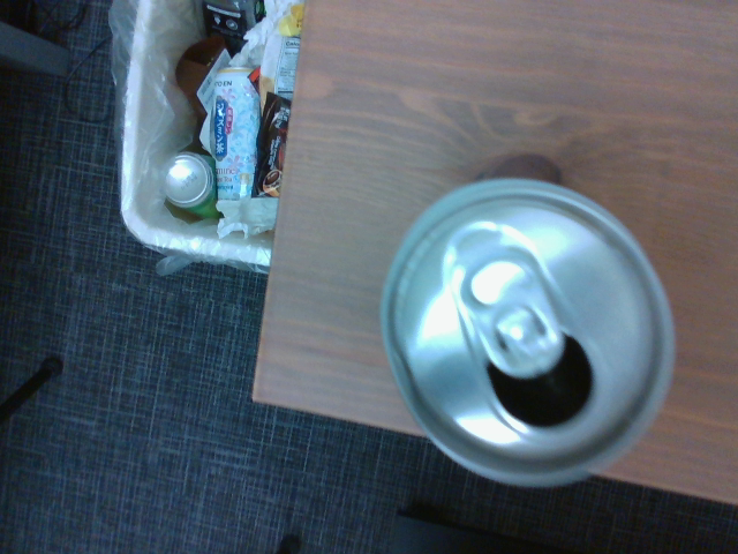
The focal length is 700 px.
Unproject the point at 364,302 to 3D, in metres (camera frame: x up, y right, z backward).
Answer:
(-0.013, -0.002, -0.286)

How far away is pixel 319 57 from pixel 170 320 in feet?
2.906

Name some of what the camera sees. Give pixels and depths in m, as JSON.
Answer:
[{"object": "trash bin", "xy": [145, 173], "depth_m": 0.692}]

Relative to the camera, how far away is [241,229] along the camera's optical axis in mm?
681

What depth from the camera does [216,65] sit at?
742mm

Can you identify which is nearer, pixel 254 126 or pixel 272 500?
pixel 254 126

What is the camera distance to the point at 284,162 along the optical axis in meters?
0.286

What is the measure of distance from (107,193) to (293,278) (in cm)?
90.8

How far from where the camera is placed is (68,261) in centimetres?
112.2

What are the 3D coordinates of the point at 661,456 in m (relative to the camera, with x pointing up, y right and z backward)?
(-0.072, 0.113, -0.275)

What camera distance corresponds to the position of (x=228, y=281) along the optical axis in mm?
1080

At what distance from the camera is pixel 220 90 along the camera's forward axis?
73.3 cm

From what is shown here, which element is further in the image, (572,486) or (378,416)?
(572,486)

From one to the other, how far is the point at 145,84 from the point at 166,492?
2.288 ft

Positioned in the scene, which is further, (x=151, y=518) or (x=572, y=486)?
(x=151, y=518)

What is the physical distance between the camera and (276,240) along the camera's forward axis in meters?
0.289

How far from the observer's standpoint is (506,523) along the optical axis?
1.038m

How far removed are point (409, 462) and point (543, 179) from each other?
0.847 m
